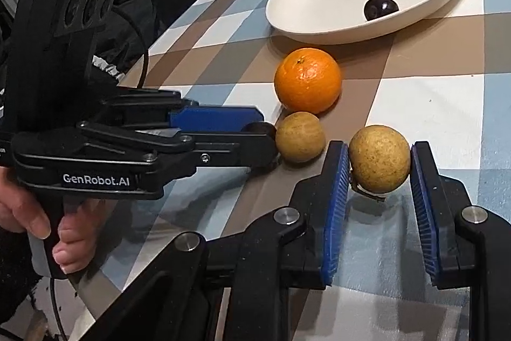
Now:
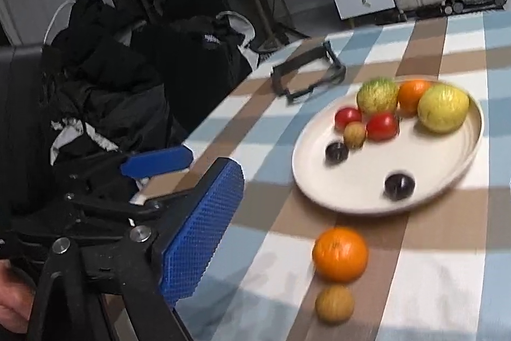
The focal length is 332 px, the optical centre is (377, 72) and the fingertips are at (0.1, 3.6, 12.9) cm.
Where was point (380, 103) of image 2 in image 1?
out of view
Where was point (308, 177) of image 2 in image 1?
[280, 13]
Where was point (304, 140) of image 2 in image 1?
out of view
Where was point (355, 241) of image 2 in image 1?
[324, 59]
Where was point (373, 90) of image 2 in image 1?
out of view
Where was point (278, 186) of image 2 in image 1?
[253, 41]
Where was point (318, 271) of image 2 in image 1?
[282, 99]
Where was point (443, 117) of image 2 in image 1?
out of view
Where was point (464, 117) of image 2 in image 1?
out of view
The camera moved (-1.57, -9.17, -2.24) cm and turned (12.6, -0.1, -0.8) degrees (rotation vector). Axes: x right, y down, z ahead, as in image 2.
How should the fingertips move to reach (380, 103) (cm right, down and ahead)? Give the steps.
Same point in image 1: out of view, so can't triangulate
Depth by eye ≈ 37.9 cm
Right of the camera = (x - centre x) × depth / focal length = (380 - 377) × 37.9 / 332 = 0.3 cm
Down from the camera = (y - centre y) × depth / focal length = (103 - 72) × 37.9 / 332 = 3.5 cm
From the fingertips = (right, down, depth) - fingertips = (0.3, 3.5, 37.9) - (0.1, 3.6, 12.9) = (0.2, -0.1, 25.0) cm
Between the fingers? no
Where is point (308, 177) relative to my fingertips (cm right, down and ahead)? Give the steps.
Same point in image 1: (280, 13)
Lens distortion: small
With the camera's turn undone = (280, 13) rotated by (-12.6, 0.1, 0.8) degrees = (282, 85)
Disparity in y = 85 - 177 = -92 px
Pixels from centre = 85 - 72 = 13 px
Depth = (focal length × move down - pixels from centre × move ahead) / disparity = (332 × (-9.17) - 13 × (-2.24)) / (-92) = (-3044.44 - (-29.12)) / (-92) = -3015.32 / (-92) = 32.8 cm
Right of the camera ≈ -7.2 cm
Down from the camera ≈ 10.8 cm
From the fingertips = (right, down, depth) - fingertips = (-7.2, 10.8, 32.8) - (0.1, 3.6, 12.9) = (-7.3, 7.2, 19.9) cm
Between the fingers? no
